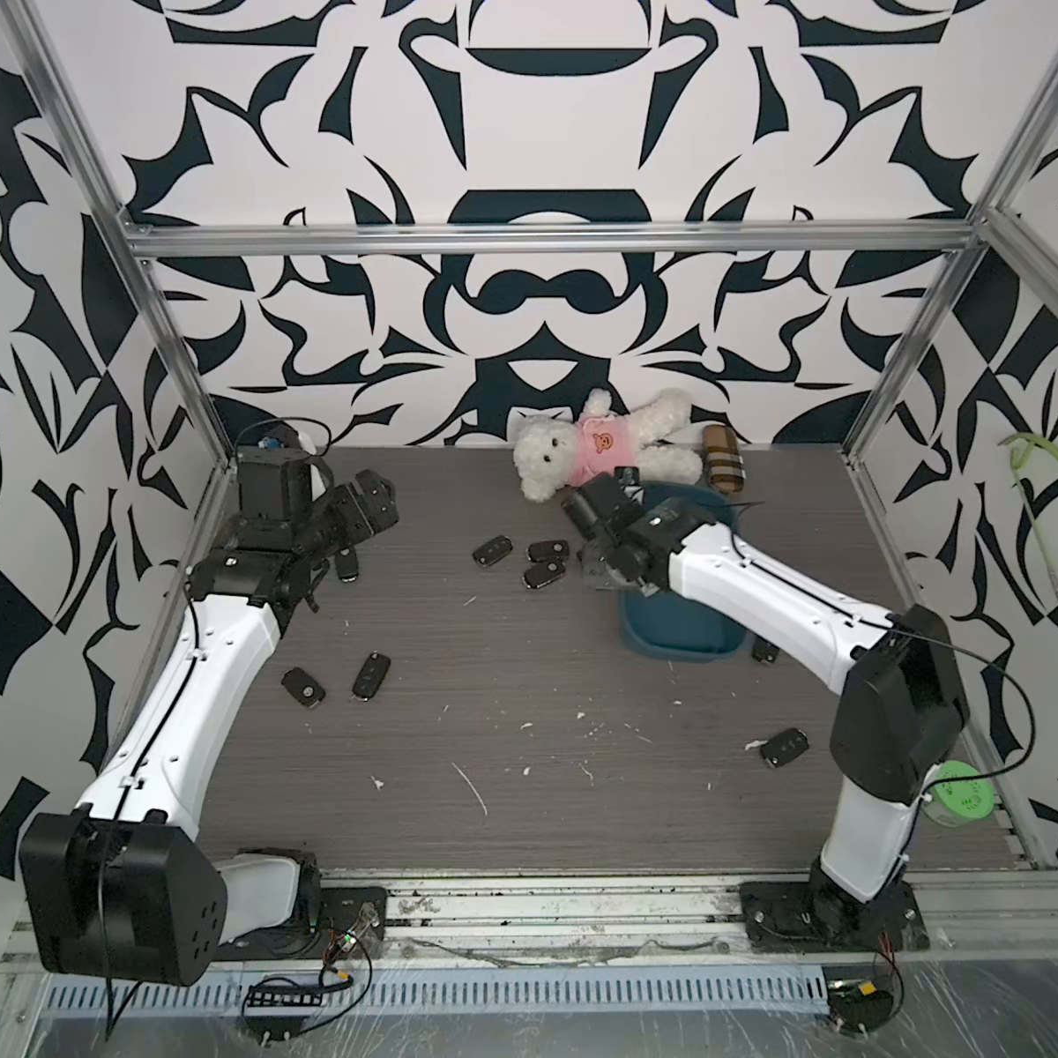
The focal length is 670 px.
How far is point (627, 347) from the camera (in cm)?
110.9
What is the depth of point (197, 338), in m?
1.08
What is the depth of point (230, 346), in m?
1.09
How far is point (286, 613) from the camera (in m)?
0.57
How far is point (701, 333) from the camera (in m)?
1.09
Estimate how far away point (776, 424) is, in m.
1.24
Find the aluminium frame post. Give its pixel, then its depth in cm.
(175, 342), 105.6 cm
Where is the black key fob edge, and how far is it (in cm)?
(538, 552), 106.5 cm
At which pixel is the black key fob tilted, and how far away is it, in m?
(490, 551), 1.062 m
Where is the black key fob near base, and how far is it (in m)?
(780, 752), 0.866 m
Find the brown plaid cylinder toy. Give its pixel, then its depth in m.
(726, 466), 1.164 m
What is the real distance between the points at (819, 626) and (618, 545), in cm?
19.2
